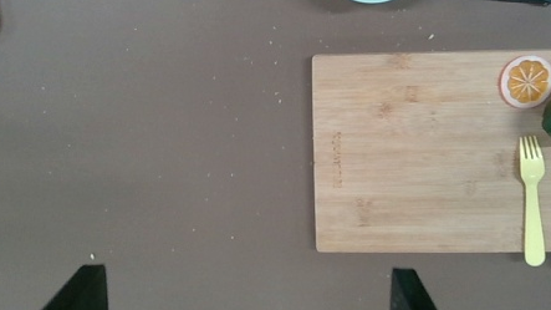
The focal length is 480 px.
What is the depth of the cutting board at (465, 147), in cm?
56.9
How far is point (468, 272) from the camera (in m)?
0.589
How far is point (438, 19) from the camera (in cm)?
53.1
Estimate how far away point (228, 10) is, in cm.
54.7
